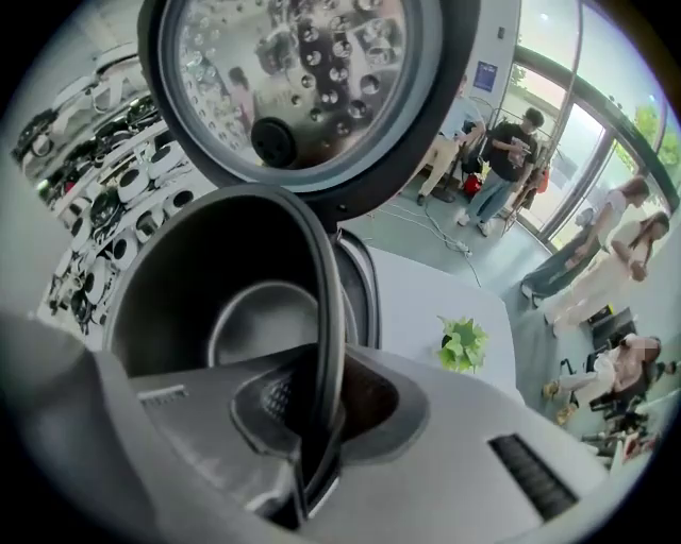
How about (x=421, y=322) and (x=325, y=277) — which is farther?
(x=421, y=322)

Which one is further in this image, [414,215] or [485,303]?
[414,215]

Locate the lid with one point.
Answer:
[287, 86]

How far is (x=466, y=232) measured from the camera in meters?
1.616

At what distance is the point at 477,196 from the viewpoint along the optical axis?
1.464 m

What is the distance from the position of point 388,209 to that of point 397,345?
1.726 metres

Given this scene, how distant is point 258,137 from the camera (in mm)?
110

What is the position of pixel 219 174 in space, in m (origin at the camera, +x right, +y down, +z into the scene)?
(-0.140, -0.107, 0.146)

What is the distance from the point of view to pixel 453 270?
50.75 inches

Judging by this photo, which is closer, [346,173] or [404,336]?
[346,173]

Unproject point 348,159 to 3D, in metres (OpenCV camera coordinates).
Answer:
(0.007, -0.079, 0.106)

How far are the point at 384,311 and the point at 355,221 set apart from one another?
4.597 ft

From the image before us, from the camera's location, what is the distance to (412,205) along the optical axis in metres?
1.820

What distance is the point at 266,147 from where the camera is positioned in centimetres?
11.7

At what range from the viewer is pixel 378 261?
1.248 ft

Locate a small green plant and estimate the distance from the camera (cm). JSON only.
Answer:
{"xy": [463, 341], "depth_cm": 20.3}

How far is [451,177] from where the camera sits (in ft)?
7.559

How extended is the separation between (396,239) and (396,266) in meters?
1.194

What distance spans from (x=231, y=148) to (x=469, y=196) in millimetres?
3280
